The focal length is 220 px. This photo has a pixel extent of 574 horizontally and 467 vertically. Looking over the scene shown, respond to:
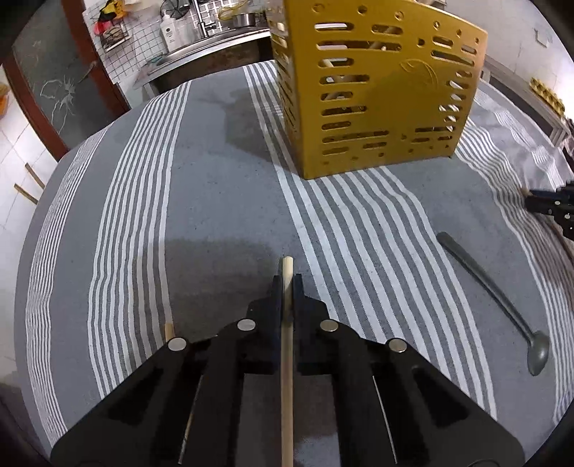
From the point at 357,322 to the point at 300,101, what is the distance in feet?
0.40

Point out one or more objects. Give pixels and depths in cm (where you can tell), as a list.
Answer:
- yellow perforated utensil holder (380, 89): 10.4 cm
- dark grey spoon (502, 298)
- wooden chopstick (287, 359): 9.9 cm

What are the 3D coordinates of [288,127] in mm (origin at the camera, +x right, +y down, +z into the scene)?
(1, -84, 170)

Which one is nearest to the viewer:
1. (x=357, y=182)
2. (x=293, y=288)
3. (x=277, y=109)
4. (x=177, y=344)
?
(x=177, y=344)

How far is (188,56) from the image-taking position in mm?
538

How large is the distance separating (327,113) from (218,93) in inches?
8.46

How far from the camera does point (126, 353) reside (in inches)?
4.00

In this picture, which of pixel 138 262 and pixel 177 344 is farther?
pixel 138 262

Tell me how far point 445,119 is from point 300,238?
0.15 meters

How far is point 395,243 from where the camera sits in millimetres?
125

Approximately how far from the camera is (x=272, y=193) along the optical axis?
0.15 m

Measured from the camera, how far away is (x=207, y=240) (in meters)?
0.14

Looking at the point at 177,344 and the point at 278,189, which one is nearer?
the point at 177,344

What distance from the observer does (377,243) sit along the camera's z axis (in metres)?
0.13

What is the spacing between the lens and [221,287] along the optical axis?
0.402 ft

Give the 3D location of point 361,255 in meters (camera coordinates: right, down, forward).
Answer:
(0.044, 0.016, 0.124)

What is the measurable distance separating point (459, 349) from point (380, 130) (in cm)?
14.9

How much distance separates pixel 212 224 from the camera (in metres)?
0.14
